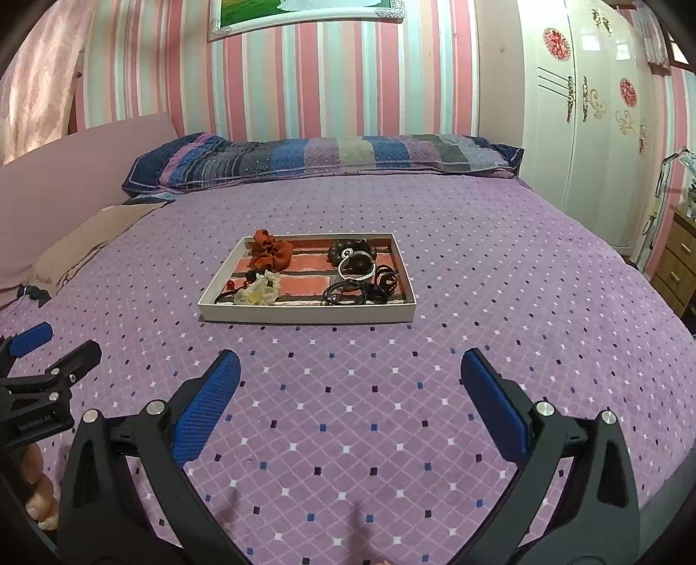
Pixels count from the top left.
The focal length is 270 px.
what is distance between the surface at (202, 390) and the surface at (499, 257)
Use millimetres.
approximately 594 millimetres
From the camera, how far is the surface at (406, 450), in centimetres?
approximately 22.1 centimetres
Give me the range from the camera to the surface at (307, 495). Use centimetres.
approximately 18.6 centimetres
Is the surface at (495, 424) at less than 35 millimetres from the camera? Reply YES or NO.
NO
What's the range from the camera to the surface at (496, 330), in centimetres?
approximately 34.9 centimetres
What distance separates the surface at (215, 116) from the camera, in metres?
approximately 1.534 metres
